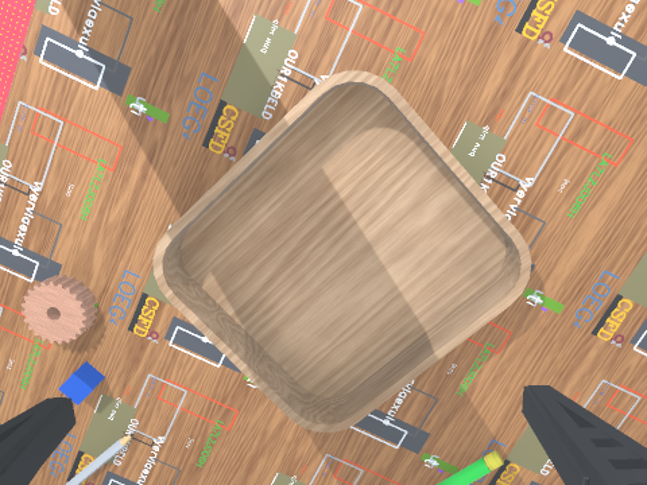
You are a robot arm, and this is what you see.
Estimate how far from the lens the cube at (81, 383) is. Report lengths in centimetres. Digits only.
41.7
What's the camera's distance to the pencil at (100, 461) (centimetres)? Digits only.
45.0
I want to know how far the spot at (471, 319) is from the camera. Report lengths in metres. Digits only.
0.364
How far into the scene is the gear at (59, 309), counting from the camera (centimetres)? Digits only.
40.4
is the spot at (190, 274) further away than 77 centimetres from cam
Nope
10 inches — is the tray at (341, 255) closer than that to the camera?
Nope
